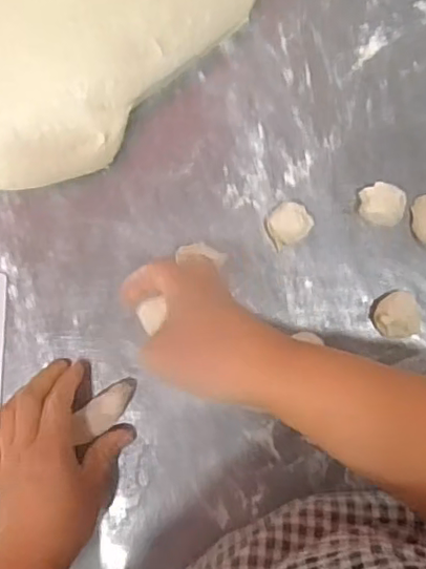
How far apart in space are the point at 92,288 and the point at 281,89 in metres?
0.223

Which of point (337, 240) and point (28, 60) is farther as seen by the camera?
point (337, 240)

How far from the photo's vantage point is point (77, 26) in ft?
1.515

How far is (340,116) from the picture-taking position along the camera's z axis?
51.6 cm

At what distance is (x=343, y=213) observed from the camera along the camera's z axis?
0.508m

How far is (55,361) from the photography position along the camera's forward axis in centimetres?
48.6

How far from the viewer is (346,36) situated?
52.0 cm

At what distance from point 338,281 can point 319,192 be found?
0.240 ft

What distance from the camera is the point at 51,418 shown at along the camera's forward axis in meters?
0.438

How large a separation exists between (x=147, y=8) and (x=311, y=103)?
14.9cm

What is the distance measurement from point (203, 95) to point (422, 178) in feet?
0.616

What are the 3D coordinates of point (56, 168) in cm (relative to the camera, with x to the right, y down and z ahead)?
(-12.4, -9.1, 48.0)

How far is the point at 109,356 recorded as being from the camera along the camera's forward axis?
0.495m

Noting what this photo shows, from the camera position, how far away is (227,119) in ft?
1.681

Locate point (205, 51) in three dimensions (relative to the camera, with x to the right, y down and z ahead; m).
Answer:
(-0.008, -0.185, 0.502)

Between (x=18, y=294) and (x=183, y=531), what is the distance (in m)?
0.230

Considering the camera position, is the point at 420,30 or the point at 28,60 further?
the point at 420,30

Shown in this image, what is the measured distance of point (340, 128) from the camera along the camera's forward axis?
515 millimetres

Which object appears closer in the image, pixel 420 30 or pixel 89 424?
pixel 89 424

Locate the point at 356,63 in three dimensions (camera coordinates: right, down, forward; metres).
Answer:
(0.114, -0.178, 0.518)

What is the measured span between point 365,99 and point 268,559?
1.173 feet
